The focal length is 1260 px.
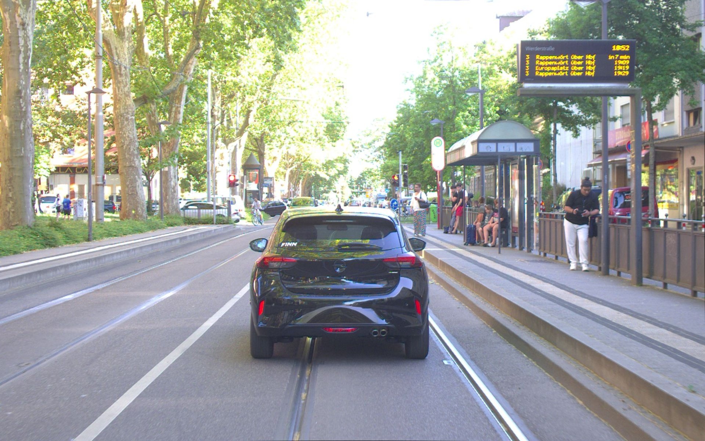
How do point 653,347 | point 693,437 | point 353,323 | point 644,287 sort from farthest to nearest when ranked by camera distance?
1. point 644,287
2. point 353,323
3. point 653,347
4. point 693,437

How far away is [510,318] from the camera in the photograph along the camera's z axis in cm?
1468

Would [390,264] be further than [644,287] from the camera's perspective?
No

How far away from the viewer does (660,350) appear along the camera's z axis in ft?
33.0

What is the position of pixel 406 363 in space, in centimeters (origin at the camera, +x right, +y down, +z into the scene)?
(53, 137, 1178)

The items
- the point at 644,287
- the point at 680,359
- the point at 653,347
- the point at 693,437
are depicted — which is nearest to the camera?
the point at 693,437

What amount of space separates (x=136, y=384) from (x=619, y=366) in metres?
3.89

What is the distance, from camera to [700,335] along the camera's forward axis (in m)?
11.3

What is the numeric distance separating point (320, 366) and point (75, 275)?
12.1 m

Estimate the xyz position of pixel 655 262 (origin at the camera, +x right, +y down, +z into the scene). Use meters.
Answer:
(4.38, 0.66, 18.07)

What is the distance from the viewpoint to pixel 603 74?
17.7 meters

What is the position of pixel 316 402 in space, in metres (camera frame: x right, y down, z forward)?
(-0.26, 1.41, 9.58)

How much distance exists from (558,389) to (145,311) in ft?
29.0

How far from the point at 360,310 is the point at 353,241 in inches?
27.0

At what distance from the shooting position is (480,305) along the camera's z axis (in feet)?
55.5

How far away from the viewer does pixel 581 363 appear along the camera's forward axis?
417 inches

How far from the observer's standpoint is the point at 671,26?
3813 centimetres

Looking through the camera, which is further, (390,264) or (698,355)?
(390,264)

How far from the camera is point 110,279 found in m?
23.9

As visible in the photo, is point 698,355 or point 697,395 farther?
point 698,355

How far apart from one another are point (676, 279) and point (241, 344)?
22.1ft

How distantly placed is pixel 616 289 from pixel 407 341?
6.13 m

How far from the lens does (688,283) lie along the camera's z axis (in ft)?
53.9
